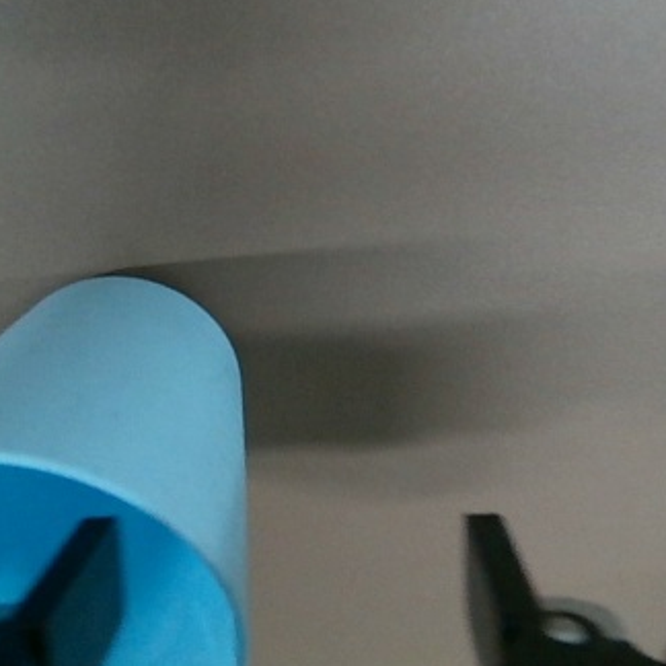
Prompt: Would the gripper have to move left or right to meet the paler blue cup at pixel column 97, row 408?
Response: left

